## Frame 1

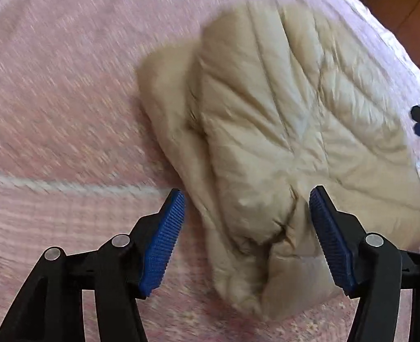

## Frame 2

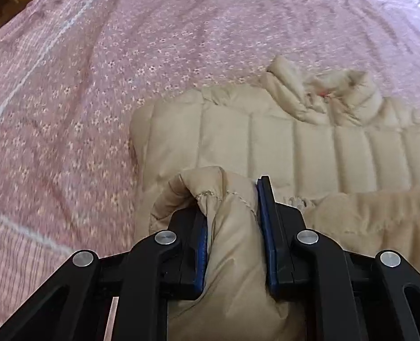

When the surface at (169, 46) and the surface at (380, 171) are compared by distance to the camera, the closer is the surface at (380, 171).
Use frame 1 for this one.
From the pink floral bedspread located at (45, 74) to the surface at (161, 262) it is eleven inches.
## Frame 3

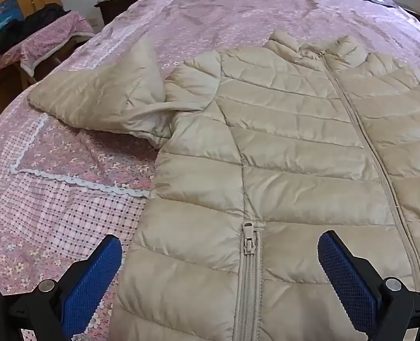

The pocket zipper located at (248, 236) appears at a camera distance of six inches.
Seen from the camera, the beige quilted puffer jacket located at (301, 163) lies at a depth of eight inches.
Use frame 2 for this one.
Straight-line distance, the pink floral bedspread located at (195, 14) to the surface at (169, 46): five inches.
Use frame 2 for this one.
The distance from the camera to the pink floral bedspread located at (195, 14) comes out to eighteen inches.
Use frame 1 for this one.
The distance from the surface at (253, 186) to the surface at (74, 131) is seven inches.
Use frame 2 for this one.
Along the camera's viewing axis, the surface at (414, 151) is ten inches out.
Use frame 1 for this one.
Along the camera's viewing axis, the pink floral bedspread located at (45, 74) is nine inches out.
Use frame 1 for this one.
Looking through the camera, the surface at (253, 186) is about five inches away.
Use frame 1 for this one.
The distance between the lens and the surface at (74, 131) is eight inches.
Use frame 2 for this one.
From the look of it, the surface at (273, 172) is nine inches from the camera.
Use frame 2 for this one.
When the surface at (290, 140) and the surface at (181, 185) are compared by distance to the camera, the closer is the surface at (181, 185).
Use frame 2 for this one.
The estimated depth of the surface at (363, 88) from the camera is thirteen inches.
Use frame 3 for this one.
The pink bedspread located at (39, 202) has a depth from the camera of eight inches.
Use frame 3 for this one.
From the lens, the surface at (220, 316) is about five inches away.
